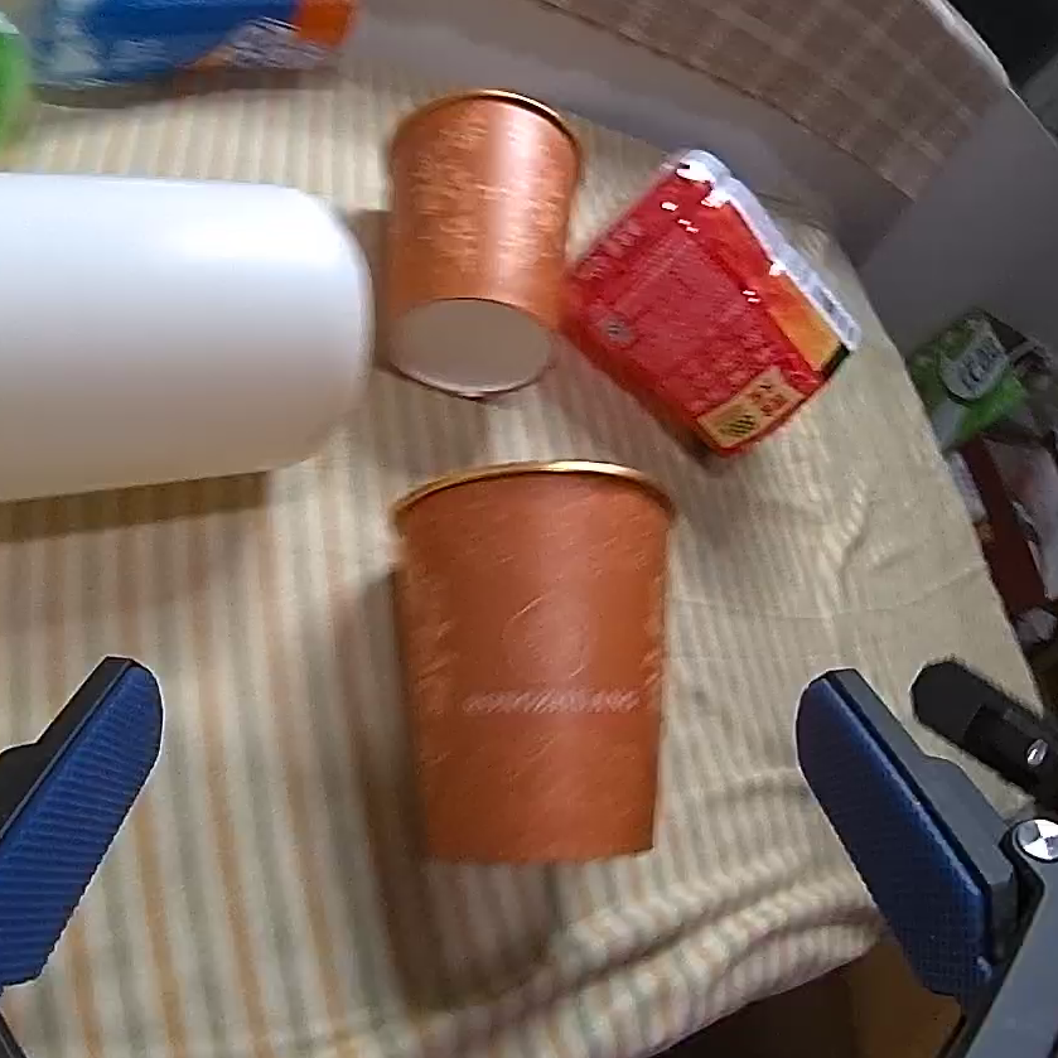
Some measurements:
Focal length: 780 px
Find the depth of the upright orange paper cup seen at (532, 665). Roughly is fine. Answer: Approximately 16 cm
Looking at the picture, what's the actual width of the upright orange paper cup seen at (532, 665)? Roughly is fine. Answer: Approximately 6 cm
